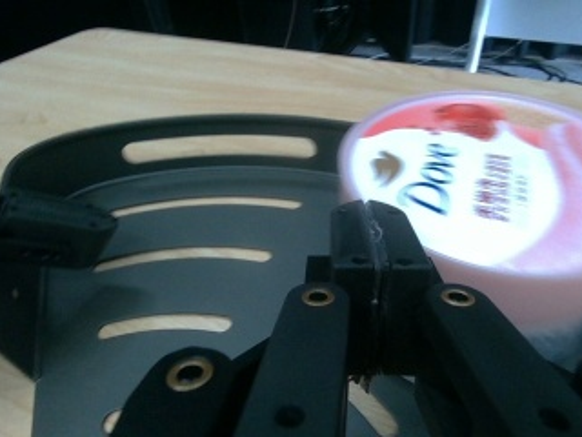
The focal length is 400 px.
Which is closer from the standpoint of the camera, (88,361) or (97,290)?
(88,361)

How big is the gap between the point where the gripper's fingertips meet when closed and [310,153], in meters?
0.133

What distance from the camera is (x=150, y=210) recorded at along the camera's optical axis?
23.3 cm

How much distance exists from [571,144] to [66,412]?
203 mm

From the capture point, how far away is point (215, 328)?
170mm

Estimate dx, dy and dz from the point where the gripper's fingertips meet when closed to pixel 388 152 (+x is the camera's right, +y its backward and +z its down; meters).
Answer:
(0.015, -0.022, -0.031)

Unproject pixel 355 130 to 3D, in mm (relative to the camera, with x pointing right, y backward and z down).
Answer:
(24, -145, -33)

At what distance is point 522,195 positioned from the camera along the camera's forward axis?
10.9cm

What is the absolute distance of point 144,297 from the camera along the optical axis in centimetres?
18.7

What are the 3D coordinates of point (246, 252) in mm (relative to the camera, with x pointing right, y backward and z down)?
(-22, -202, 17)

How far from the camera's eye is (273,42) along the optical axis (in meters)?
1.337

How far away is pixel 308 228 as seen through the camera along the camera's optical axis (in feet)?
0.688

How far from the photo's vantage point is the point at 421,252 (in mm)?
78

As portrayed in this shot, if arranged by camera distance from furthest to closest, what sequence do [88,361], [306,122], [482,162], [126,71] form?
[126,71] → [306,122] → [88,361] → [482,162]

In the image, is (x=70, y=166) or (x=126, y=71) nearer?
(x=70, y=166)

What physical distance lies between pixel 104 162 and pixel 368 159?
179mm

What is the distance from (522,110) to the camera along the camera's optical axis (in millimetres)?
145

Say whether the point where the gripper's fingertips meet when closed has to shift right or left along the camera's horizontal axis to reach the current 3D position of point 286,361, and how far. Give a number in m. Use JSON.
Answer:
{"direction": "left", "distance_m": 0.019}

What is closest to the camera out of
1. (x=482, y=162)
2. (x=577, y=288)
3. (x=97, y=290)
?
(x=577, y=288)

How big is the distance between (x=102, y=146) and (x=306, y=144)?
0.120 m

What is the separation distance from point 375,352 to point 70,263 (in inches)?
5.83

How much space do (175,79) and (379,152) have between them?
296 mm

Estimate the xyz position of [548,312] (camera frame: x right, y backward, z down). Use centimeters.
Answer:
(6.6, -9.6, 2.4)

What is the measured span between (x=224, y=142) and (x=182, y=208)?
0.194 ft

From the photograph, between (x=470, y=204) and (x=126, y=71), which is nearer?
(x=470, y=204)

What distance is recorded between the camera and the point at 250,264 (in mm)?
195

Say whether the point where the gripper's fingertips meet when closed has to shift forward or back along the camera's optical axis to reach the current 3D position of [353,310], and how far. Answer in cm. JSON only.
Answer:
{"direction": "back", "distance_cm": 3.2}
